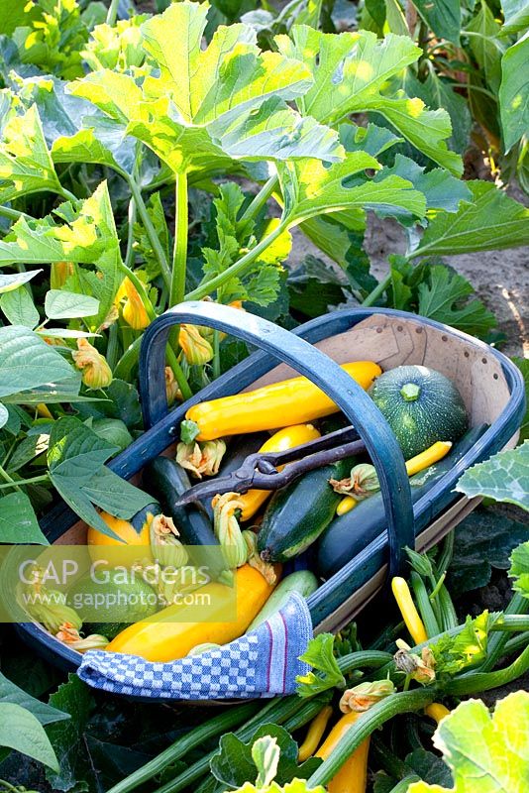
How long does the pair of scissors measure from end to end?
0.20 meters
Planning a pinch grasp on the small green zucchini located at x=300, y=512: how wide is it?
0.06 meters
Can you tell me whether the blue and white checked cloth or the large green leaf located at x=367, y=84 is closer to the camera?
the blue and white checked cloth
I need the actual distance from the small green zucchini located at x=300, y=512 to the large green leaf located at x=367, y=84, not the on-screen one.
0.46 meters
